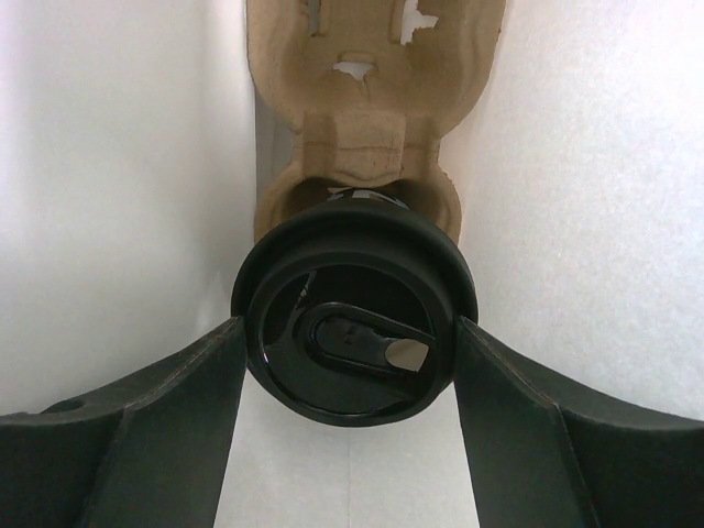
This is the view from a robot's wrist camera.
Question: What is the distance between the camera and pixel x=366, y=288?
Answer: about 14.0 centimeters

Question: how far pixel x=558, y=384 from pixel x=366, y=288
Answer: about 6.7 centimeters

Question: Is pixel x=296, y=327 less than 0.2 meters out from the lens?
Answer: yes

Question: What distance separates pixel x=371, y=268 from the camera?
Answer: about 13.8 centimeters

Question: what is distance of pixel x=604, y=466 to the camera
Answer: about 5.6 centimeters

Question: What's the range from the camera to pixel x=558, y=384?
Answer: about 8.7 centimeters

